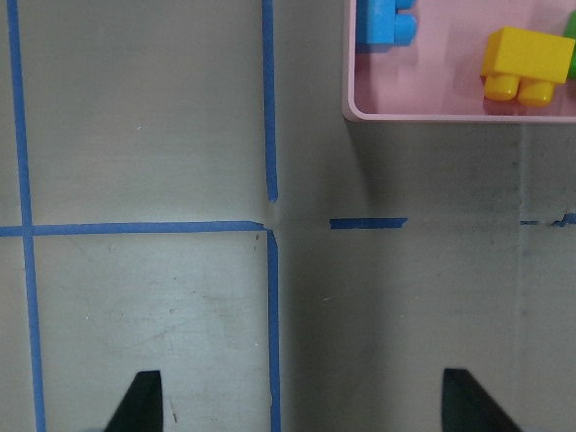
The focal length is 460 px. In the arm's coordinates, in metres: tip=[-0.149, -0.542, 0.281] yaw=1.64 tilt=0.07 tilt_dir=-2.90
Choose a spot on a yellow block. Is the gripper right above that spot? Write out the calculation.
Yellow block: at (527, 61)
Spot straight below the gripper: (287, 254)
Offset right in the image: about 0.208 m
Offset up in the image: about 0.171 m
Image right, in the arm's axes = (cos(yaw), sin(yaw)) = (cos(1.64), sin(1.64)) = (-0.069, 0.998)
Image up, in the arm's axes = (-sin(yaw), cos(yaw)) = (-0.998, -0.069)
Move = offset right * image right + offset up * image up = 0.208 * (-0.069, 0.998) + 0.171 * (-0.998, -0.069) = (-0.185, 0.196) m
Goal = tip + move = (-0.149, -0.542) + (-0.185, 0.196) = (-0.334, -0.346) m
Distance to move = sqrt((-0.185)^2 + 0.196^2) = 0.270 m
Lined up (within 0.02 m)? 0.270 >= 0.02, so no
